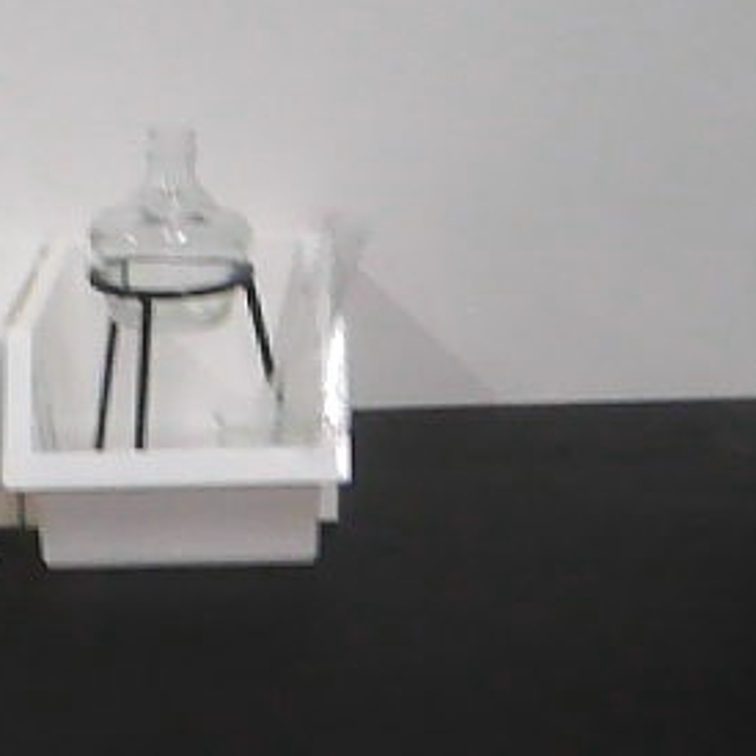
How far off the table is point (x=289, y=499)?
39 mm
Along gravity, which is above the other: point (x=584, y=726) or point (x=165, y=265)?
Point (x=165, y=265)
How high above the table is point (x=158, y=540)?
17 mm
